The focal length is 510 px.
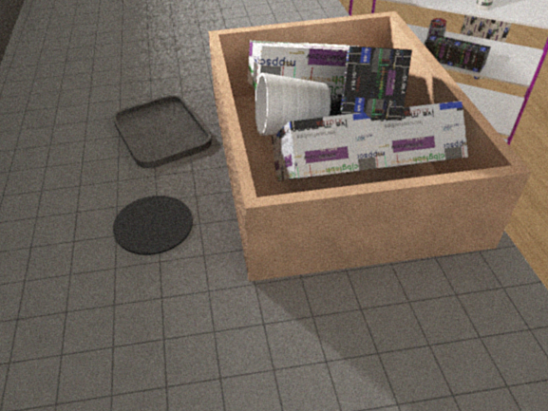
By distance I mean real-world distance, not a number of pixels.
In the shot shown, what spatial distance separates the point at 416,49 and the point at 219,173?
0.331 metres

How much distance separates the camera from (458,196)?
1.849 feet

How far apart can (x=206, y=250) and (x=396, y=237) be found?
22.6 centimetres

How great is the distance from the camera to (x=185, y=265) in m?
0.617

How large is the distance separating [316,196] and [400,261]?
0.529 feet

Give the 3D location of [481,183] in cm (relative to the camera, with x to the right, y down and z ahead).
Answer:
(21.6, -2.3, 55.6)

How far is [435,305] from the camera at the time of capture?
58.1 centimetres

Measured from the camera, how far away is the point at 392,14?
829 mm

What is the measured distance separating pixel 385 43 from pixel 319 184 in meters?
0.300

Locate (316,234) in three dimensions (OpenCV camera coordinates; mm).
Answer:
(46, 32, 565)

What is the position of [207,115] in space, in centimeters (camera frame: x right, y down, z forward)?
(-11.0, -14.9, 84.3)

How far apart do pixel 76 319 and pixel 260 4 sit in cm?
85.0

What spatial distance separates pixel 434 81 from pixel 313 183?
210 mm

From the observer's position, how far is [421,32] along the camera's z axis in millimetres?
2139

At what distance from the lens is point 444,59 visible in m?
1.943

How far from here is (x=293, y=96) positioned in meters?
0.632

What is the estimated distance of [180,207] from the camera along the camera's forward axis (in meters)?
0.682

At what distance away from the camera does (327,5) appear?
1.142m
